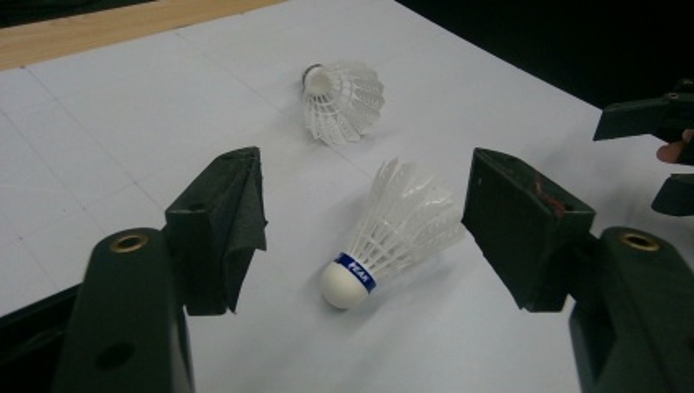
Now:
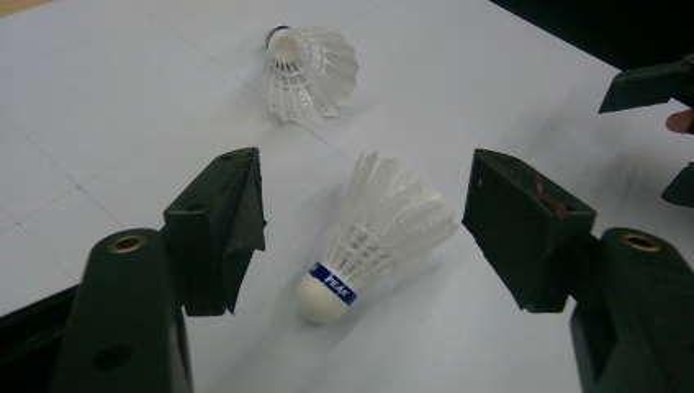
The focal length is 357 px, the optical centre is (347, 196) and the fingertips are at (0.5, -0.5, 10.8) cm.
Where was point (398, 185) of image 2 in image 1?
[416, 185]
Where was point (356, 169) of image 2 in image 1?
[377, 174]
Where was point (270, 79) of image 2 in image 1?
[304, 107]
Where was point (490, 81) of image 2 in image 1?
[497, 119]
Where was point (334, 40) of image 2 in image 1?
[365, 77]
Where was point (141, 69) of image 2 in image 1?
[192, 95]
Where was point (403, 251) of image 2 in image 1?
[418, 243]
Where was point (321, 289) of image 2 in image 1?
[345, 274]
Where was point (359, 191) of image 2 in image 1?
[381, 191]
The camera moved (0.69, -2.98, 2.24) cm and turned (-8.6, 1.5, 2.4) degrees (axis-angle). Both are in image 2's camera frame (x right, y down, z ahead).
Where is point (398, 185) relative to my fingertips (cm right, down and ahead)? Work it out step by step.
Match in image 1: (416, 185)
Lens distortion: small
With the camera's turn undone = (416, 185) rotated by (8.6, -1.5, -2.4) degrees = (406, 128)
Parallax in y = 128 - 185 = -57 px
Pixels from centre = 128 - 196 = -68 px
Depth = (focal length × move down - pixels from centre × move ahead) / parallax = (357 × (-2.98) - (-68) × 2.24) / (-57) = (-1063.86 - (-152.32)) / (-57) = -911.54 / (-57) = 16.0 cm
Right of the camera = (x - centre x) × depth / focal length = (398 - 347) × 16.0 / 357 = 2.3 cm
Down from the camera = (y - centre y) × depth / focal length = (185 - 196) × 16.0 / 357 = -0.5 cm
Offset = (right, down, depth) - fingertips = (2.3, -0.5, 16.0) - (0.5, -0.5, 10.8) = (1.8, 0.0, 5.2) cm
Is that point where the fingertips would close? no
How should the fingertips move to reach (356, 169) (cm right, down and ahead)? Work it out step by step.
Match in image 1: (377, 174)
Lens distortion: small
With the camera's turn undone = (377, 174) rotated by (8.6, -1.5, -2.4) degrees = (366, 118)
Parallax in y = 118 - 169 = -51 px
Pixels from centre = 118 - 196 = -78 px
Depth = (focal length × move down - pixels from centre × move ahead) / parallax = (357 × (-2.98) - (-78) × 2.24) / (-51) = (-1063.86 - (-174.72)) / (-51) = -889.14 / (-51) = 17.4 cm
Right of the camera = (x - centre x) × depth / focal length = (356 - 347) × 17.4 / 357 = 0.4 cm
Down from the camera = (y - centre y) × depth / focal length = (169 - 196) × 17.4 / 357 = -1.3 cm
Offset = (right, down, depth) - fingertips = (0.4, -1.3, 17.4) - (0.5, -0.5, 10.8) = (-0.1, -0.8, 6.6) cm
Is that point where the fingertips would close? no
